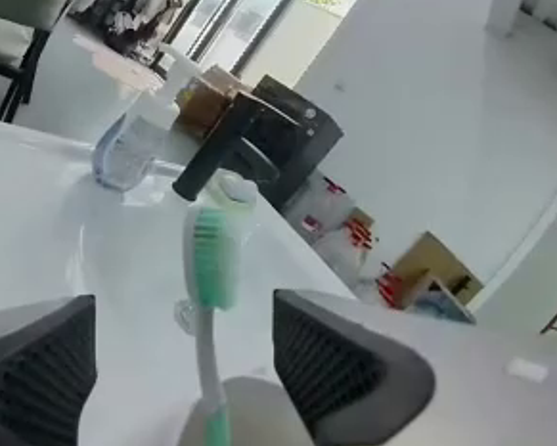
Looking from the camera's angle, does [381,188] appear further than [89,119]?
Yes

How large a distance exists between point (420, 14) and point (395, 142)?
125.4 cm

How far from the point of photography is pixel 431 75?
7.621ft

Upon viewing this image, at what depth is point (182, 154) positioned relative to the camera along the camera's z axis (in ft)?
7.11

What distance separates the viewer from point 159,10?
339.1cm

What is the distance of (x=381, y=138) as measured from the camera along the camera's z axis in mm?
2547

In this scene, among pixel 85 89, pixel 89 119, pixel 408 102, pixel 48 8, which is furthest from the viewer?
pixel 408 102

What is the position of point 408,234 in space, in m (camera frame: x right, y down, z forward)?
(1.105, 0.120, 2.527)

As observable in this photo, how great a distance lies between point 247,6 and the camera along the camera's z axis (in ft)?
10.88

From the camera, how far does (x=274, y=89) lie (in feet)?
6.35

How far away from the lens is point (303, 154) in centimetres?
196.9

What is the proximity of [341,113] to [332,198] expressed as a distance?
3.111 feet

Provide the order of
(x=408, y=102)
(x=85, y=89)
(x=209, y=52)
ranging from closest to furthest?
(x=85, y=89) → (x=408, y=102) → (x=209, y=52)

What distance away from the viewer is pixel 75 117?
4.537 ft

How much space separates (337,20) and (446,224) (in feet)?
7.98

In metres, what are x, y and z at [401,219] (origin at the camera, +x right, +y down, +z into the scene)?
(1.049, -0.010, 2.545)

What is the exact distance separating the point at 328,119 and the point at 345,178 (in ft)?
2.99

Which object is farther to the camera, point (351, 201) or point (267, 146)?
point (351, 201)

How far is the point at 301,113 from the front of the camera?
187.5cm

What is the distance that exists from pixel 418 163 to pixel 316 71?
4.246 feet

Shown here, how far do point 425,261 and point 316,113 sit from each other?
1492 millimetres

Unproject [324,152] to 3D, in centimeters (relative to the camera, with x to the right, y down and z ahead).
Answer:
(37.0, -53.9, 225.9)
